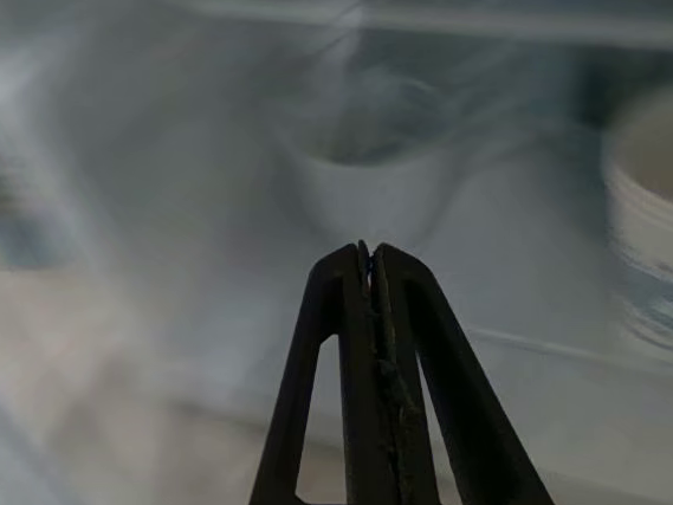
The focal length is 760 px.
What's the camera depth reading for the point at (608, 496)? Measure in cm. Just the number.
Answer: 31.4
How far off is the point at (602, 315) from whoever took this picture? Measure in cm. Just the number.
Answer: 36.3
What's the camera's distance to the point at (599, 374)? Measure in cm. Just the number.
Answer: 34.4
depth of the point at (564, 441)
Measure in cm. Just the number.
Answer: 33.0
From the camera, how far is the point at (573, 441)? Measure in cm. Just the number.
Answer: 32.9
